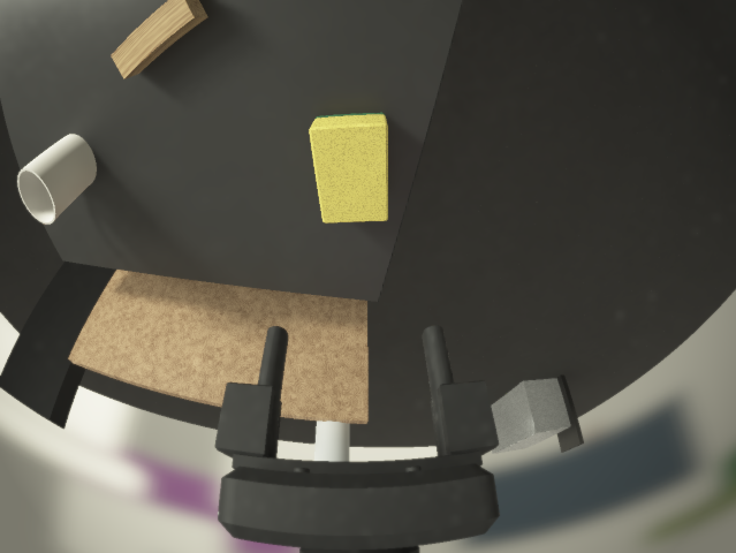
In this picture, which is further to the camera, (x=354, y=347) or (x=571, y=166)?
(x=571, y=166)

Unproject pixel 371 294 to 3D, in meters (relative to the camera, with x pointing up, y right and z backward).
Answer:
(-0.026, 0.005, -0.435)

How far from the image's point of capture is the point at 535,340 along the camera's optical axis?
5.703ft

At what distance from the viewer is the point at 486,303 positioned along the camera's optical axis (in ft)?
4.713

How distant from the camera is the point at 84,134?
0.221 meters

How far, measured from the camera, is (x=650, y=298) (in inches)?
58.03

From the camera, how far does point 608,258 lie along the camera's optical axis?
120.1 cm

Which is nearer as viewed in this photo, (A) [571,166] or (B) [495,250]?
(A) [571,166]

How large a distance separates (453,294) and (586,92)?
3.420ft

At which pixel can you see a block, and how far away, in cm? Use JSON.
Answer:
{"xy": [157, 35], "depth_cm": 15.1}

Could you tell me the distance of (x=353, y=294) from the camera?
1.426 ft

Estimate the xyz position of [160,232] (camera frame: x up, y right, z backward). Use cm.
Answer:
(6.1, -28.7, -34.2)

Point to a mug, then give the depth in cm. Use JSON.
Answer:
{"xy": [59, 177], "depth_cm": 19.4}

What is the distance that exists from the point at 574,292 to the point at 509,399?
1.429 metres

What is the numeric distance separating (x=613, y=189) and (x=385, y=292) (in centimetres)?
113.4

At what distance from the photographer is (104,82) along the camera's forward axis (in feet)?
0.605

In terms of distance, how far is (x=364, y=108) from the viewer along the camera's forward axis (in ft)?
0.809

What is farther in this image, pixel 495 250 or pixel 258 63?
pixel 495 250

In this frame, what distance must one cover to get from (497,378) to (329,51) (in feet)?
7.986

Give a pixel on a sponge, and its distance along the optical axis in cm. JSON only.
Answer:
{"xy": [351, 166], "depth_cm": 25.1}
